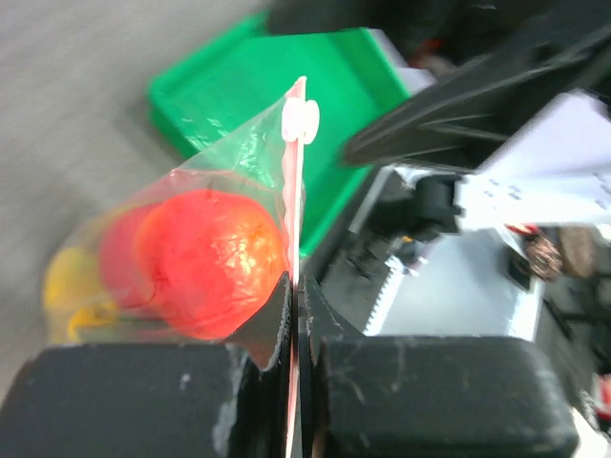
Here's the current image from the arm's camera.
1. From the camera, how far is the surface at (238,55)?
Roughly 19.6 in.
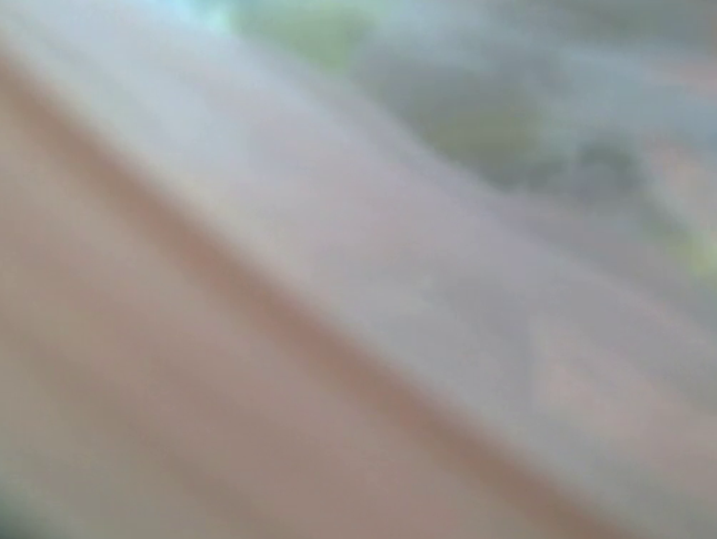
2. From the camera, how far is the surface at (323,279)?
Roughly 5.5 in.
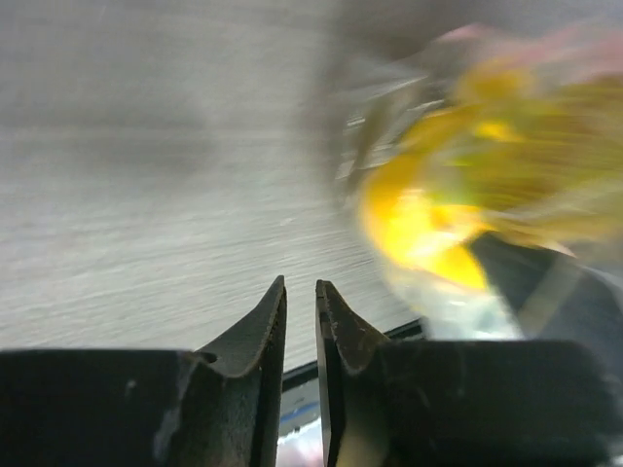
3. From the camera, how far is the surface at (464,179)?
Roughly 7.0 in.
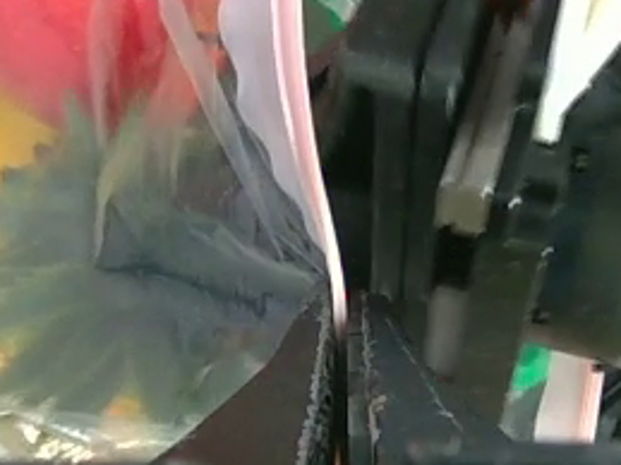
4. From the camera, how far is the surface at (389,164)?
Roughly 5.5 in.
